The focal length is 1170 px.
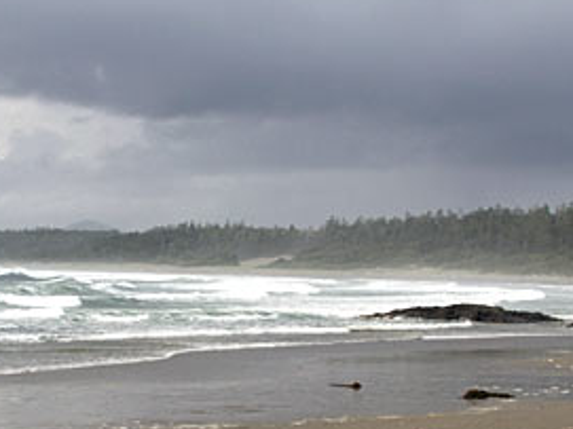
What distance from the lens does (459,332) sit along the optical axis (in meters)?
34.4

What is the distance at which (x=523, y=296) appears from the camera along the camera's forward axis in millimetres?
59105

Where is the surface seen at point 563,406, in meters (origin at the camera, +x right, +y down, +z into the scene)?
(3.55, 2.52, 15.80)

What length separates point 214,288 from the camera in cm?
6362

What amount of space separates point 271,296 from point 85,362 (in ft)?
109

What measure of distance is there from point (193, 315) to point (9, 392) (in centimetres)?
2250

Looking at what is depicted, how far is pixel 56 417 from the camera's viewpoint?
549 inches

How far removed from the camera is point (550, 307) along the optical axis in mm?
49743

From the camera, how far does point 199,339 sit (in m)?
29.2

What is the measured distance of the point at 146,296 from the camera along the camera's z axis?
5270cm

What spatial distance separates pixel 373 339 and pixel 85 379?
13.4 meters

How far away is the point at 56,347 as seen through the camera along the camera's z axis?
992 inches

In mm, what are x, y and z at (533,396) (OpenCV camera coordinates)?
(3501, 2628, 17389)

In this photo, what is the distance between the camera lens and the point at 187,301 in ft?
162

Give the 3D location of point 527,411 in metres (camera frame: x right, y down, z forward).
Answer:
(3.03, 2.52, 15.41)

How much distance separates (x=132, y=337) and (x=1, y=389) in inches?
496

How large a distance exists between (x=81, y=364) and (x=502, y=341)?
13203 millimetres
